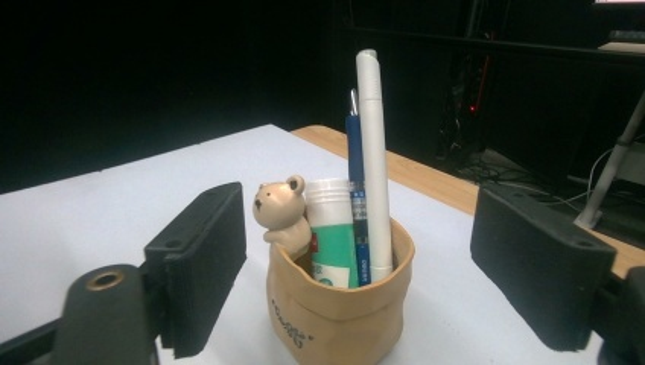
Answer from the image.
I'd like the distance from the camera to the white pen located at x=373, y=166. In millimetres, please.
179mm.

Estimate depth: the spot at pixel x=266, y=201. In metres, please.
I'd say 0.162m.

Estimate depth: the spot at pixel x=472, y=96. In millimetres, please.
Maybe 1868mm.

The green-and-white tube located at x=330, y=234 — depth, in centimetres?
It's roughly 17.6cm from the lens.

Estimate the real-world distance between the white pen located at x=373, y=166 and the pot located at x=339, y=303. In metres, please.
It's about 0.074m.

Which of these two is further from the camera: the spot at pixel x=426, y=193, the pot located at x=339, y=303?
I think the spot at pixel x=426, y=193.

